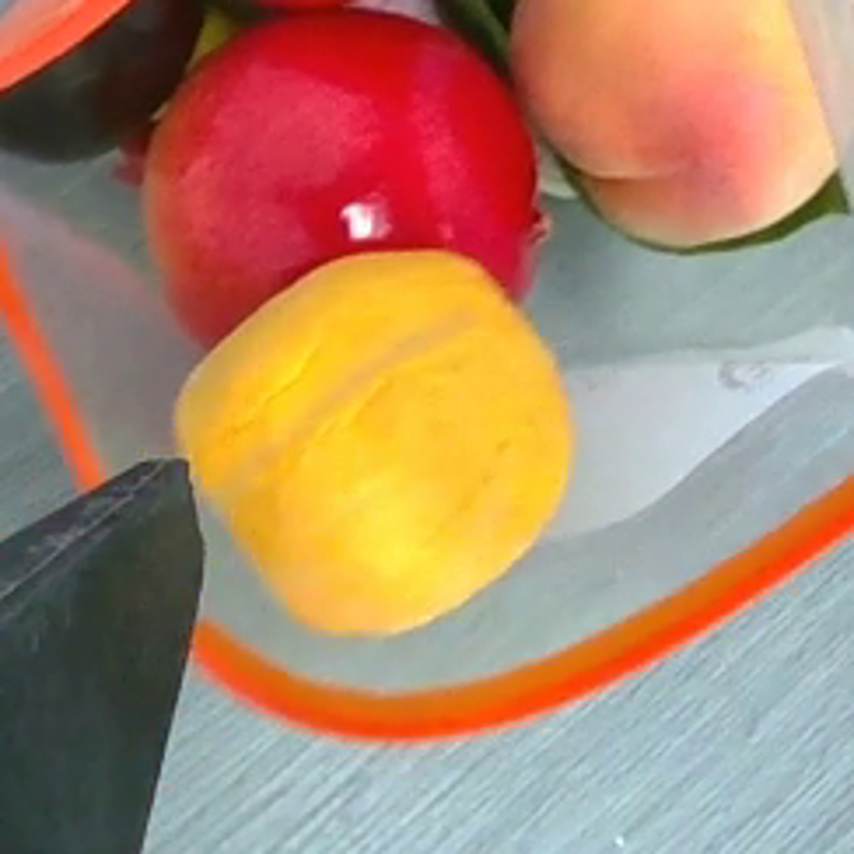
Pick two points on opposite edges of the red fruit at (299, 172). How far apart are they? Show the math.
True size ~ 7.2 cm
Edge pixels: (144, 196), (528, 139)
Size in the image = sqrt((528 - 144)**2 + (196 - 139)**2) = 388 px
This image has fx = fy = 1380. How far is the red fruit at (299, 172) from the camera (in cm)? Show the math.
Distance from the camera = focal length * true size / size in the image = 1380 * 7.2 / 388 = 25.6 cm
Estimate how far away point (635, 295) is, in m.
0.365
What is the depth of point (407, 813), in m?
0.336
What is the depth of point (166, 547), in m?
0.136
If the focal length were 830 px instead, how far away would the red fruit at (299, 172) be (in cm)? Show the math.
Distance from the camera = focal length * true size / size in the image = 830 * 7.2 / 388 = 15.4 cm
